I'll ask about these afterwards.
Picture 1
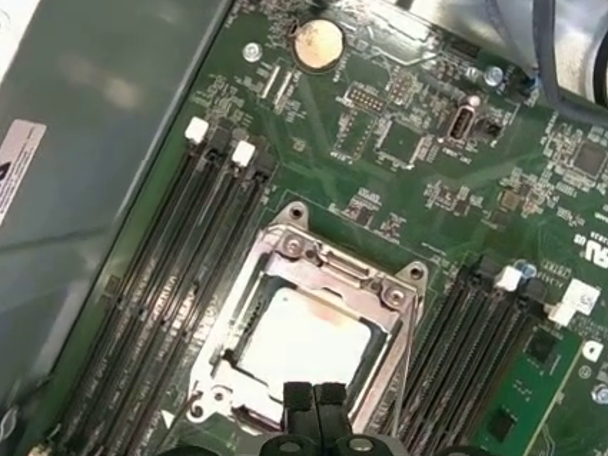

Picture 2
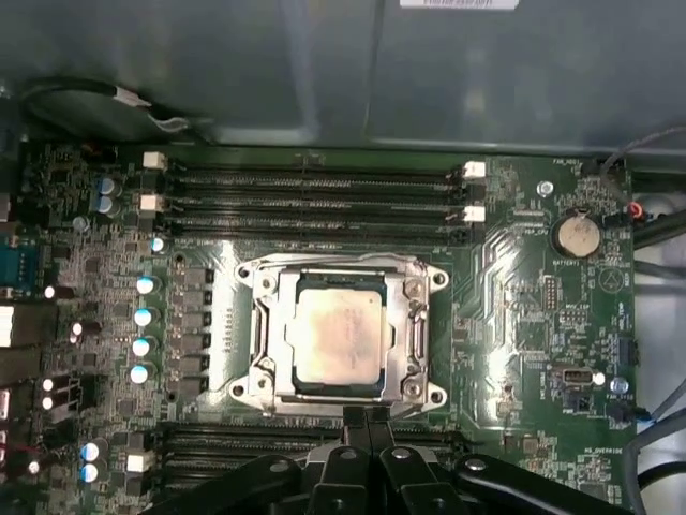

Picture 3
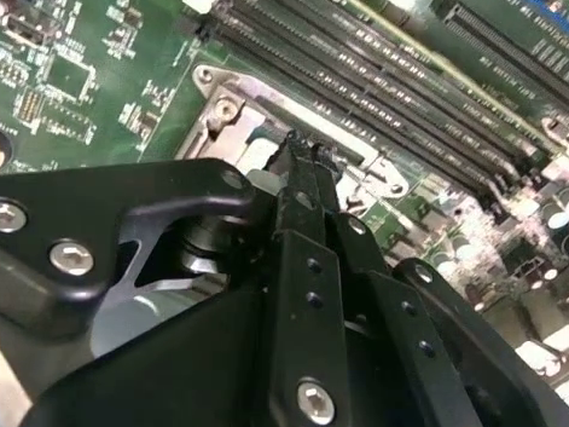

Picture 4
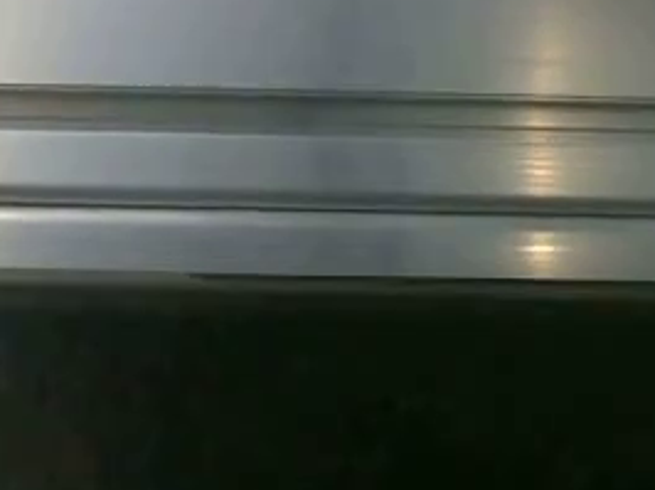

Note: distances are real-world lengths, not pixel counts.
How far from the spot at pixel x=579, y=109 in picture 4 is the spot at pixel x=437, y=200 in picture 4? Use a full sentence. A straight line from the spot at pixel x=437, y=200 in picture 4 to the spot at pixel x=579, y=109 in picture 4 would be 4cm long.
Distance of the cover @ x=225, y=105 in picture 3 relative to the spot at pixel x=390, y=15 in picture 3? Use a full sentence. The direct distance between the spot at pixel x=390, y=15 in picture 3 and the cover @ x=225, y=105 in picture 3 works out to 7cm.
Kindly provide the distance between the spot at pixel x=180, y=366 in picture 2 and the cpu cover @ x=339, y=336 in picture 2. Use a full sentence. Taking depth into account, the spot at pixel x=180, y=366 in picture 2 and the cpu cover @ x=339, y=336 in picture 2 are 7cm apart.
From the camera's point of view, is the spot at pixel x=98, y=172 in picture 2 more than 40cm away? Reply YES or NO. NO
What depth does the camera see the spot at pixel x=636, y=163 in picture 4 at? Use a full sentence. From where the picture was taken, the spot at pixel x=636, y=163 in picture 4 is about 22cm away.
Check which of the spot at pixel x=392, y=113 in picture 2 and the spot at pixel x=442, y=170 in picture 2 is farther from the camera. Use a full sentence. Given the spot at pixel x=392, y=113 in picture 2 and the spot at pixel x=442, y=170 in picture 2, the farther one from the lens is the spot at pixel x=442, y=170 in picture 2.
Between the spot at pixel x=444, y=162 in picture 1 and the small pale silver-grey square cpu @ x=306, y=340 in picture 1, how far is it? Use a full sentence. The real-world distance between the small pale silver-grey square cpu @ x=306, y=340 in picture 1 and the spot at pixel x=444, y=162 in picture 1 is approximately 9cm.
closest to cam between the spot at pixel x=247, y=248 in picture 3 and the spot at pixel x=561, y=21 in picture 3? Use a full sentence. Looking at the spot at pixel x=247, y=248 in picture 3 and the spot at pixel x=561, y=21 in picture 3, what sits nearer the lens is the spot at pixel x=247, y=248 in picture 3.
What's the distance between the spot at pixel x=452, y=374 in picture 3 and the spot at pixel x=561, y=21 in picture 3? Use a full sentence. The actual distance between the spot at pixel x=452, y=374 in picture 3 and the spot at pixel x=561, y=21 in picture 3 is close to 14cm.
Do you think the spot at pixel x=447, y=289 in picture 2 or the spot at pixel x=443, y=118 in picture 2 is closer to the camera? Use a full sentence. From the camera's viewpoint, the closer of the spot at pixel x=447, y=289 in picture 2 and the spot at pixel x=443, y=118 in picture 2 is the spot at pixel x=443, y=118 in picture 2.
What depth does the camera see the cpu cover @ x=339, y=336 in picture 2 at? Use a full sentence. The distance from the camera to the cpu cover @ x=339, y=336 in picture 2 is 20cm.
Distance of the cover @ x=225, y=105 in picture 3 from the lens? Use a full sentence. Measured from the camera, the cover @ x=225, y=105 in picture 3 is 18cm away.
